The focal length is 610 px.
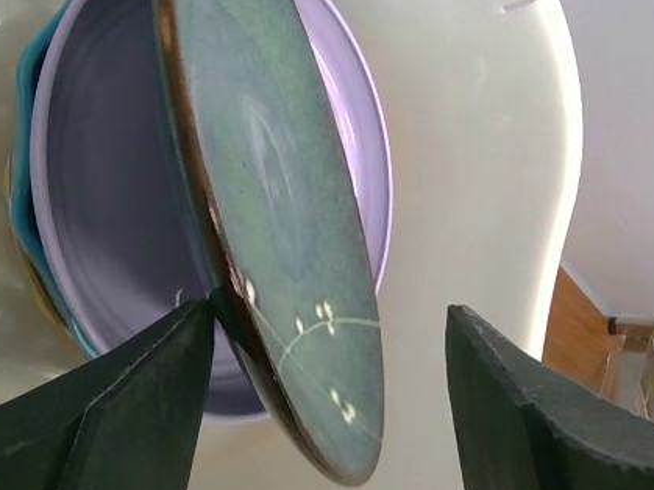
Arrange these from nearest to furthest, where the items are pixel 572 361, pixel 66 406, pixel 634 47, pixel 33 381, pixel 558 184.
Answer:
pixel 66 406, pixel 33 381, pixel 558 184, pixel 634 47, pixel 572 361

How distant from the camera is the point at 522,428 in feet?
0.27

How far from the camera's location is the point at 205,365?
0.14 m

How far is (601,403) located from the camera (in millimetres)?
87

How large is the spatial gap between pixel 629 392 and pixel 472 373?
2.408 ft

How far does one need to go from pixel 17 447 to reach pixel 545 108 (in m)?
0.30

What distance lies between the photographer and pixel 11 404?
89 mm

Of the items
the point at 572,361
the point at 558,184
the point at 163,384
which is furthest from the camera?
the point at 572,361

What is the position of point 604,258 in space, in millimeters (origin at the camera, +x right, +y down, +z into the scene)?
(296, 14, 631)

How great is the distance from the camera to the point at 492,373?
0.326ft

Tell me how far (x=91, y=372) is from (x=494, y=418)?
0.07m

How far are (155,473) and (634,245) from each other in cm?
58.3

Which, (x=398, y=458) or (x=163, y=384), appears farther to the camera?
(x=398, y=458)

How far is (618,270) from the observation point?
0.65m

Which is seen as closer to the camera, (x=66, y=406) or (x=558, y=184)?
(x=66, y=406)

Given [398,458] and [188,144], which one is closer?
[188,144]

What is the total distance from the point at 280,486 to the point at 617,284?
546 millimetres

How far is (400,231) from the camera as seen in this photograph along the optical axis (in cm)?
34.7

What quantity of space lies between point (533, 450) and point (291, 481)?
0.710ft

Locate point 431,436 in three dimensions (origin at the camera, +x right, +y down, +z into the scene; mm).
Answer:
(49, 89, 285)

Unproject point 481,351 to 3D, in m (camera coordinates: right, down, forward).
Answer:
(0.028, 0.019, 0.110)

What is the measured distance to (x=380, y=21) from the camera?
31.3 centimetres

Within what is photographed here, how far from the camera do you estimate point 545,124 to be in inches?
12.32
